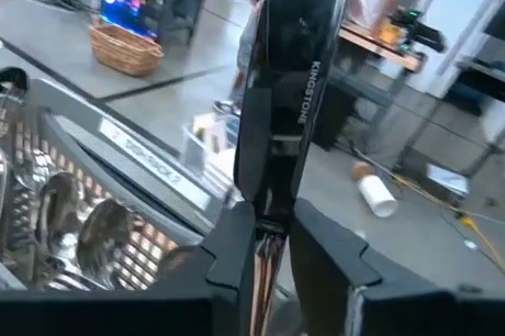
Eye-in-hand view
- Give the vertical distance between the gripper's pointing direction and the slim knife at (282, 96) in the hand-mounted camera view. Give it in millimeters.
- That's 38 mm up, gripper frame.
